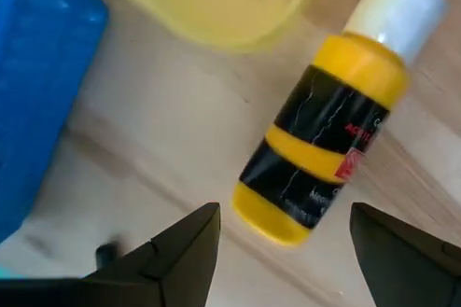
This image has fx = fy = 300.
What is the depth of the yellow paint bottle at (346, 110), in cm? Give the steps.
True span ≈ 3.3 cm
Opposite edges: (299, 80), (377, 130)
Apparent span = √((377 − 299)² + (130 − 80)²) = 93 px
Depth = focal length × true span ÷ apparent span = 300 × 3.3 ÷ 93 = 10.6 cm
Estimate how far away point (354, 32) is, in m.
0.102
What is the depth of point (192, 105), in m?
0.139
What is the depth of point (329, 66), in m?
0.103
